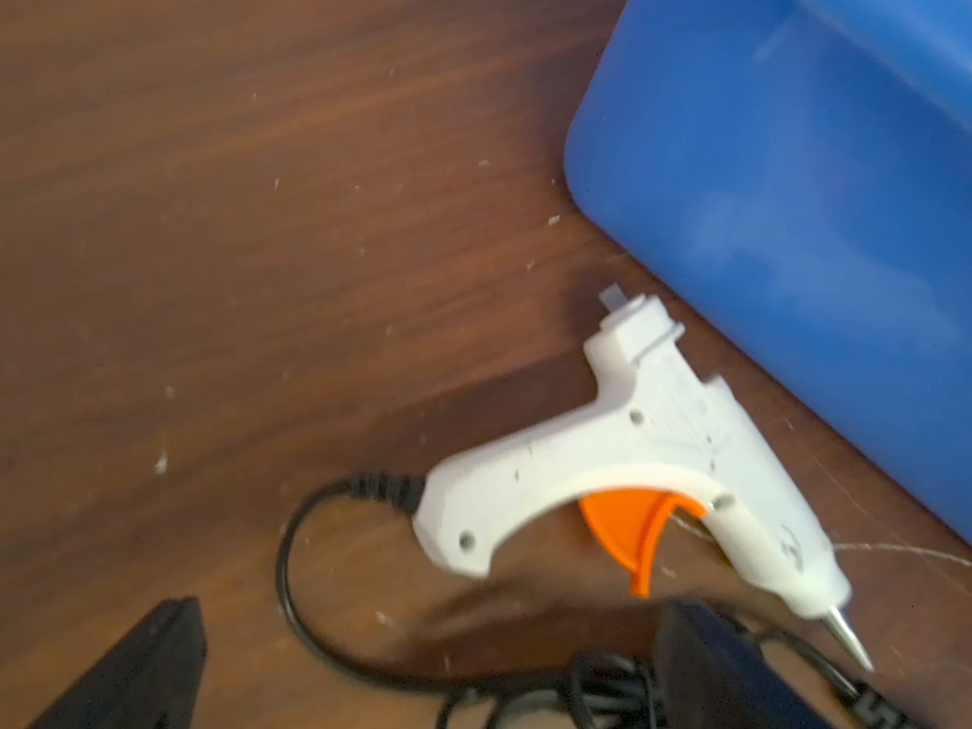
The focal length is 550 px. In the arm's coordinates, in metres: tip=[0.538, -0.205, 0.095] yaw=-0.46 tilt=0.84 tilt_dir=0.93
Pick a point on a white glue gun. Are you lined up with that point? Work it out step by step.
White glue gun: at (667, 433)
Where the gripper would land, going straight down: (371, 572)
Offset right in the picture: about 0.087 m
Offset up in the picture: about 0.036 m
Picture right, in the arm's axes = (cos(yaw), sin(yaw)) = (cos(-0.46), sin(-0.46)) = (0.896, -0.444)
Picture up, in the arm's axes = (-sin(yaw), cos(yaw)) = (0.444, 0.896)
Move = offset right * picture right + offset up * picture up = 0.087 * (0.896, -0.444) + 0.036 * (0.444, 0.896) = (0.094, -0.006) m
New position = tip + move = (0.538, -0.205) + (0.094, -0.006) = (0.632, -0.211) m
Length of the move = sqrt(0.094^2 + (-0.006)^2) = 0.094 m
Lined up (within 0.02 m)? 0.094 >= 0.02, so no
